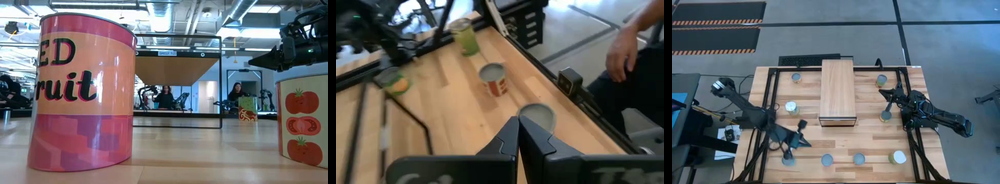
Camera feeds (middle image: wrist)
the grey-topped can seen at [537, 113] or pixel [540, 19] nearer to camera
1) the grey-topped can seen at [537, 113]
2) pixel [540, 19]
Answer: 1
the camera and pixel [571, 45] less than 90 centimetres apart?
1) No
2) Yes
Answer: 1
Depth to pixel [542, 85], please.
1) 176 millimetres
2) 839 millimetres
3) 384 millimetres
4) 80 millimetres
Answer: 3
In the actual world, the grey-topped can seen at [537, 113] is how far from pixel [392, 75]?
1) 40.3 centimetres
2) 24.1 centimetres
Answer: 1
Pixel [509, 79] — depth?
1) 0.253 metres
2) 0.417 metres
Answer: 2
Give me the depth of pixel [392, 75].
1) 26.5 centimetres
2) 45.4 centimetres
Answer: 2
